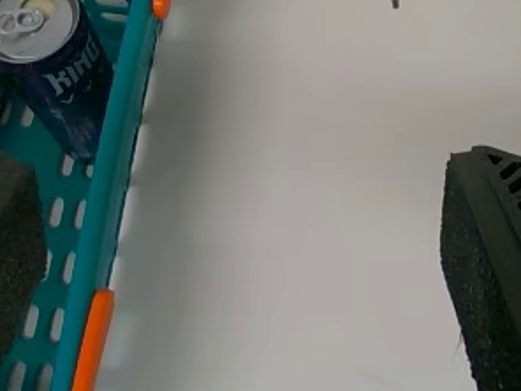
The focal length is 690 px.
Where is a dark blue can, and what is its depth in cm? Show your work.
Location: (36, 34)
Endpoints: (24, 91), (95, 32)
Size in the image = √((95 − 24)² + (91 − 32)²) = 92 px
Real size ≈ 5.0 cm
Depth = focal length × real size / size in the image = 690 × 5.0 / 92 = 37.5 cm
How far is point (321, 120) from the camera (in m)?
0.35
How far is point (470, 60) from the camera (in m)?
0.37
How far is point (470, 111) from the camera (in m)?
0.36
